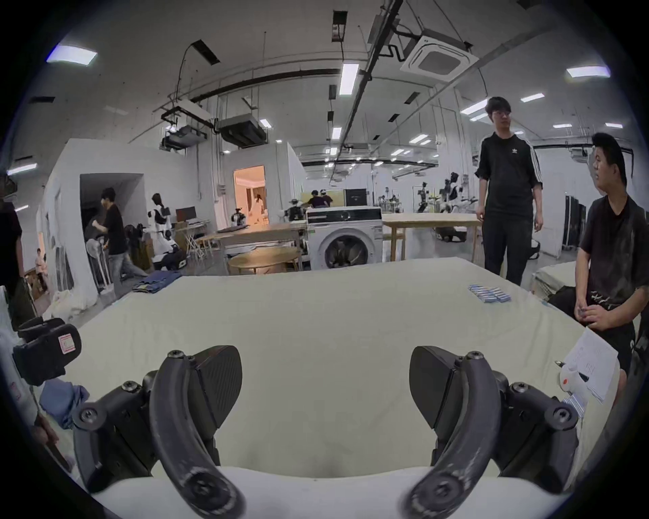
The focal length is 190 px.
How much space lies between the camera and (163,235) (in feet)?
9.316

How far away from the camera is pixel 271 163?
18.606ft

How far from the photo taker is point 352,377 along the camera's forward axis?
1.106 ft

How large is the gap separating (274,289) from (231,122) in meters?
5.409

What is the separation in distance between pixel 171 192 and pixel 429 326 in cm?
620.0

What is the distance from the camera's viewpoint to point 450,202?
11.671 ft

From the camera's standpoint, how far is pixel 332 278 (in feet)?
2.855

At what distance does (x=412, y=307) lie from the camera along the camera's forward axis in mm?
567

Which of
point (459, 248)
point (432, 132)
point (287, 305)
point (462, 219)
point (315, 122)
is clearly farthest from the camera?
point (315, 122)

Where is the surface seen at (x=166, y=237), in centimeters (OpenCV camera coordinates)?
(-306.1, -43.4, 290.4)

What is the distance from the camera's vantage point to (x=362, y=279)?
82.7cm

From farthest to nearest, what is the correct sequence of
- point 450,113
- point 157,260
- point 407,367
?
point 450,113 → point 157,260 → point 407,367

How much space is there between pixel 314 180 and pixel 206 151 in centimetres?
450.1

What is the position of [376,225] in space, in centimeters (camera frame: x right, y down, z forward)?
(40.0, -26.0, 143.1)

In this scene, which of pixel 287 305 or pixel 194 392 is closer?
pixel 194 392

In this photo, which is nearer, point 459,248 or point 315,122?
point 459,248

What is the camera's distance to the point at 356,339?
17.88 inches

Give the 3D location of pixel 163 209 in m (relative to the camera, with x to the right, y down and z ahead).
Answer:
(-3.082, -0.950, 2.747)

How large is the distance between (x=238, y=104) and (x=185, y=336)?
27.009 ft

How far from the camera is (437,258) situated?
1.001 m

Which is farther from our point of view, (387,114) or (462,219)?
(387,114)

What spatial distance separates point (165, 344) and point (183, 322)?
0.123 meters

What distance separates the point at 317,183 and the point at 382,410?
8.330m
